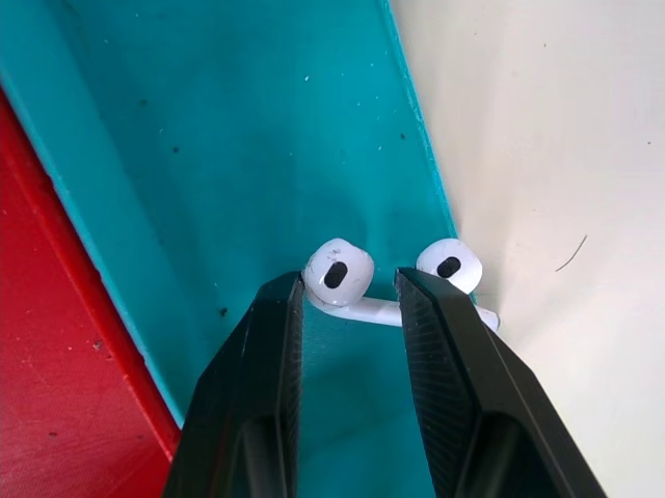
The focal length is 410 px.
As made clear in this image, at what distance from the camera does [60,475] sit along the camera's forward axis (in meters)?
0.100

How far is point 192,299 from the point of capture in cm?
9.9

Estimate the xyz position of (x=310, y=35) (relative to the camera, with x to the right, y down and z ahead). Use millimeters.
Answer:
(-4, -55, 106)

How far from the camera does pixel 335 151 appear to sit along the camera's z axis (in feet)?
0.365

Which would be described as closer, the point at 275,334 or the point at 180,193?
the point at 275,334

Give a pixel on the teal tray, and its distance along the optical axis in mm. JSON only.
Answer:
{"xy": [208, 156], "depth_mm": 102}

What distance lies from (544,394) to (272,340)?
4.4 centimetres

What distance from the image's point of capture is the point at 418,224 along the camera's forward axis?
0.120 m

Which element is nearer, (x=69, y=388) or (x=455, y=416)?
(x=455, y=416)

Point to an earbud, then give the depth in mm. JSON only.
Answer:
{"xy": [339, 273], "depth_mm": 95}

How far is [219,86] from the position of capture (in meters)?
0.101

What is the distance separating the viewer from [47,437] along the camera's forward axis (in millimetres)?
97

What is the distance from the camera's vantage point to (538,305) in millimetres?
132

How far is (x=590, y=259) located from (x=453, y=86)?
72 millimetres

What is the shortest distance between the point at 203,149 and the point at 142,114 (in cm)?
1.6

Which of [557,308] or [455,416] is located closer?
[455,416]

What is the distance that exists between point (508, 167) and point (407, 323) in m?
0.066

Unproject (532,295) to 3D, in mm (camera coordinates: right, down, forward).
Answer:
(67, 15, 132)

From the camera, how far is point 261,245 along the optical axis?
0.354 ft
